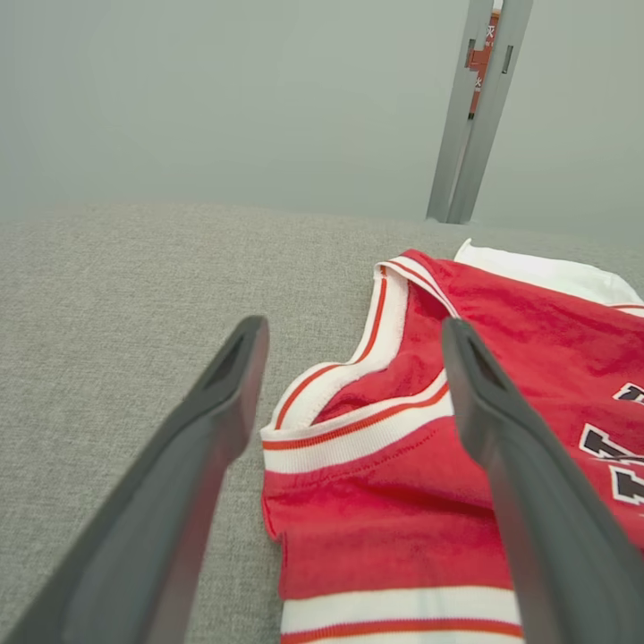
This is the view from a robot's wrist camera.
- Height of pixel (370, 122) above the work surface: 0.000 meters
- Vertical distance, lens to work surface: 0.164 meters
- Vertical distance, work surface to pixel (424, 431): 0.025 meters
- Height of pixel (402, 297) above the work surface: 0.016 meters
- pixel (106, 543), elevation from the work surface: 0.104 meters
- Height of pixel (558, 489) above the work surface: 0.107 meters
